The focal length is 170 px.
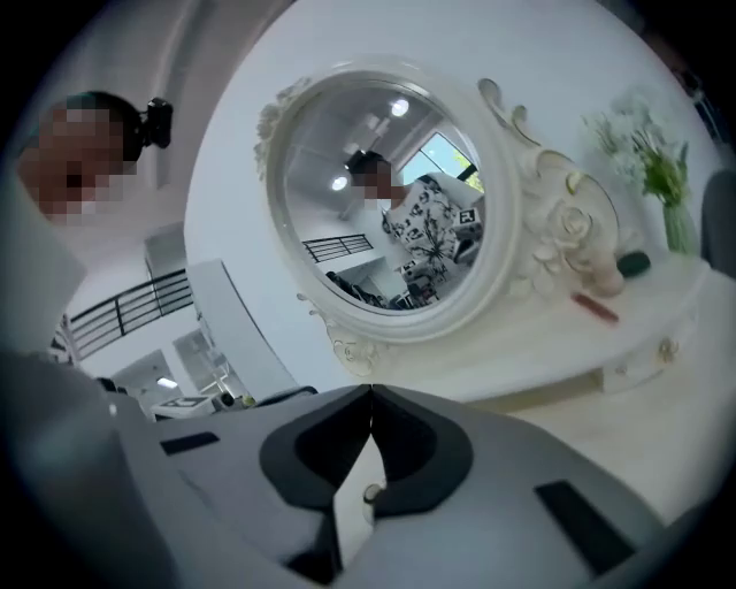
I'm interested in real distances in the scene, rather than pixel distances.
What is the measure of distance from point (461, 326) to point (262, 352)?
1065 mm

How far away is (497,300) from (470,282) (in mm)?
51

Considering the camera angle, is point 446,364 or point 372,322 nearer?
point 446,364

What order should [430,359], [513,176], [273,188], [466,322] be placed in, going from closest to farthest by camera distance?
[513,176] → [466,322] → [430,359] → [273,188]

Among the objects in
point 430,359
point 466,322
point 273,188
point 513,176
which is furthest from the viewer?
point 273,188

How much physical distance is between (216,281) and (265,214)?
846mm

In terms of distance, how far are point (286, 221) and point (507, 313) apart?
57.0cm

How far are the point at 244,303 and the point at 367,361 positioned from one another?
902 millimetres

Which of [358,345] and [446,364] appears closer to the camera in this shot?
[446,364]

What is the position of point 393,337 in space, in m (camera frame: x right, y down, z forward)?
(0.052, 0.086, 0.354)

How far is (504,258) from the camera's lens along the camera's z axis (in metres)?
0.203

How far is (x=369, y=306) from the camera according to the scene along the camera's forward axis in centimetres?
42.0

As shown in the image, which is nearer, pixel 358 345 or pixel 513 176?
pixel 513 176

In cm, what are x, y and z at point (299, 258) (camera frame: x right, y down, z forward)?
(-19.4, -10.6, 46.1)

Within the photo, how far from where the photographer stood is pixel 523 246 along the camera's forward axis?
187mm

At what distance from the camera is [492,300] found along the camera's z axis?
232 mm

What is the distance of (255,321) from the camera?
91.6 cm

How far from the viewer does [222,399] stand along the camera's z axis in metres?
0.160

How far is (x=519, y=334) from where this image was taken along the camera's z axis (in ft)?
0.726

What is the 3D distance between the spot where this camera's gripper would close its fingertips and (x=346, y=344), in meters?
0.354

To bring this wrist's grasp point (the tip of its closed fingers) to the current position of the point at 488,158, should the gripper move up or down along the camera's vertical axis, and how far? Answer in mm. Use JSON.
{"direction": "up", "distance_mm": 239}

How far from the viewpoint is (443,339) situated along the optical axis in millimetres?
314

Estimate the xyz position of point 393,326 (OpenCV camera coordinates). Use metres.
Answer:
(0.050, 0.060, 0.346)

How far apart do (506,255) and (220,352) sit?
4.131ft

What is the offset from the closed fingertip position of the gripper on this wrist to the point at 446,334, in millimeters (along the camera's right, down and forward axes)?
(145, 14, 184)

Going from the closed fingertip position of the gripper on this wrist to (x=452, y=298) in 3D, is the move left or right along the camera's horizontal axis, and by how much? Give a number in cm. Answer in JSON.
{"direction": "right", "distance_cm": 14.5}

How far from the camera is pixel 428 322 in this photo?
0.985 feet
